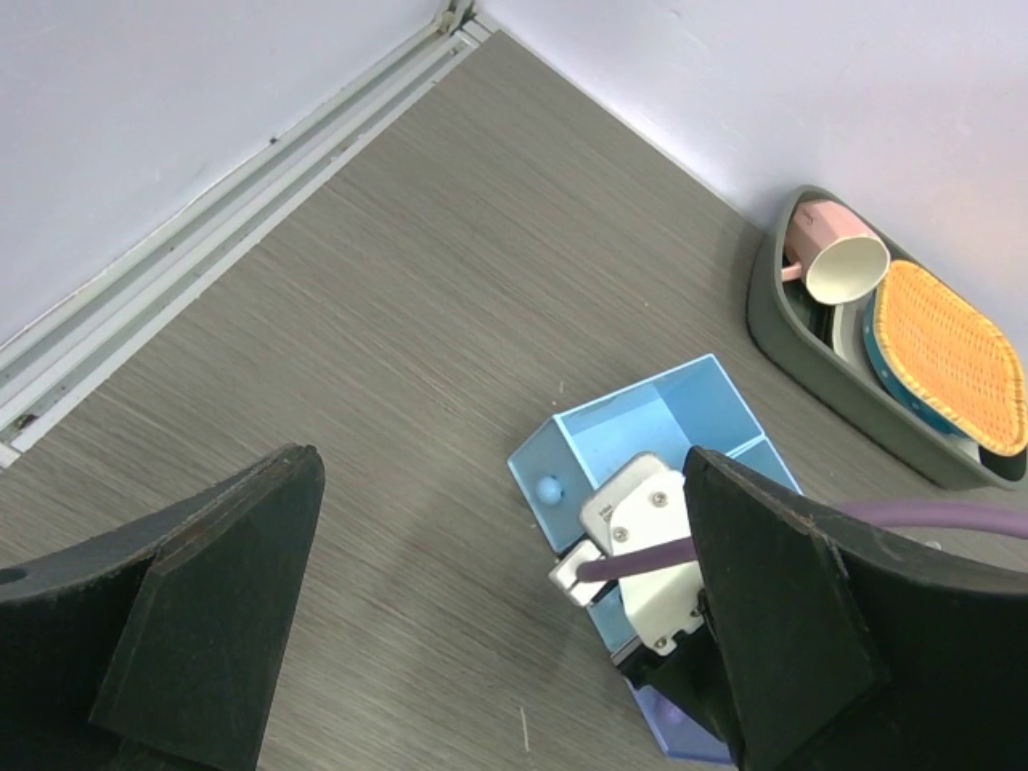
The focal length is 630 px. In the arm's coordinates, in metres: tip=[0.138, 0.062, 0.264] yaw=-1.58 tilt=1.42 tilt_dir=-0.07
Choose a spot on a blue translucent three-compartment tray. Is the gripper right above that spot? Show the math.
Blue translucent three-compartment tray: at (691, 405)
Spot straight below the gripper: (312, 630)
Gap right in the image ~ 0.265 m
Gap up in the image ~ 0.186 m
Image right, in the arm's axes = (cos(yaw), sin(yaw)) = (cos(-1.58), sin(-1.58)) = (-0.009, -1.000)
Image up, in the arm's axes = (-sin(yaw), cos(yaw)) = (1.000, -0.009)
Move = gap right * image right + gap up * image up = 0.265 * (-0.009, -1.000) + 0.186 * (1.000, -0.009) = (0.184, -0.267) m
New position = tip + move = (0.138, 0.062) + (0.184, -0.267) = (0.322, -0.205) m
Length of the move = sqrt(0.184**2 + (-0.267)**2) = 0.324 m
Lined up (within 0.02 m)? 0.324 >= 0.02, so no
